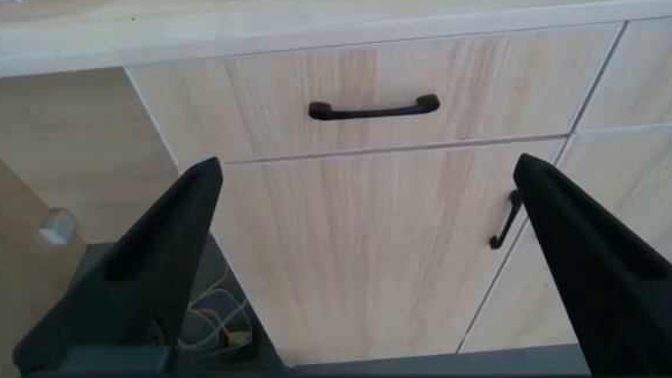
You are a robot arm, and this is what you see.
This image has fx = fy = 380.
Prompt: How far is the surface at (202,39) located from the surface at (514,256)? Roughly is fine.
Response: approximately 589 mm

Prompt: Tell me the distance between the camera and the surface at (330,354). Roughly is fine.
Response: approximately 985 mm

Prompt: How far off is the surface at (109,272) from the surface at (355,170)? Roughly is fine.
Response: approximately 418 mm

